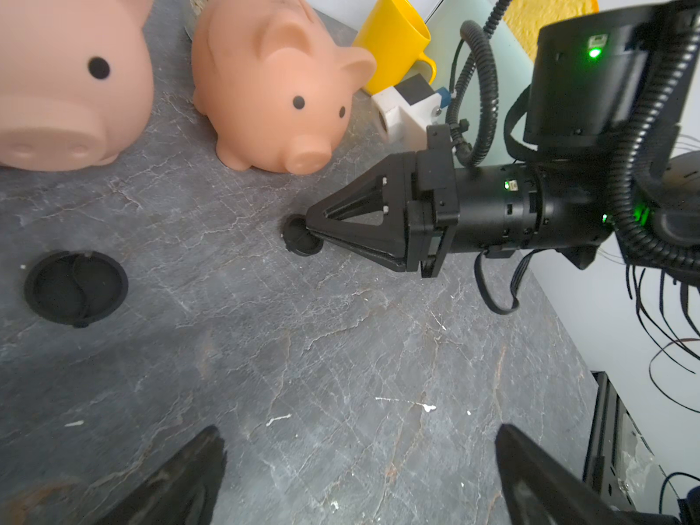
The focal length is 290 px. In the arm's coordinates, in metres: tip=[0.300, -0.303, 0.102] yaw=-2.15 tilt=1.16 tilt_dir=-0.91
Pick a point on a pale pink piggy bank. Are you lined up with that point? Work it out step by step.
Pale pink piggy bank: at (278, 81)
Going straight down, the gripper lands at: (251, 448)
Offset right in the image ≈ -0.050 m (measured parallel to the ground, though from here the point appears right of the landing spot)
Offset up in the image ≈ 0.171 m
Image right, in the arm's axes = (cos(yaw), sin(yaw)) = (cos(-2.15), sin(-2.15)) = (-0.547, -0.837)
Image up, in the arm's axes = (-sin(yaw), cos(yaw)) = (0.837, -0.547)
Move = offset right × image right + offset up × image up = -0.050 × (-0.547, -0.837) + 0.171 × (0.837, -0.547) = (0.170, -0.052) m
Goal = tip + move = (0.300, -0.303) + (0.170, -0.052) = (0.470, -0.355) m
Distance to move = √(0.170² + (-0.052)²) = 0.178 m
Lined up (within 0.02 m)? 0.178 ≥ 0.02, so no
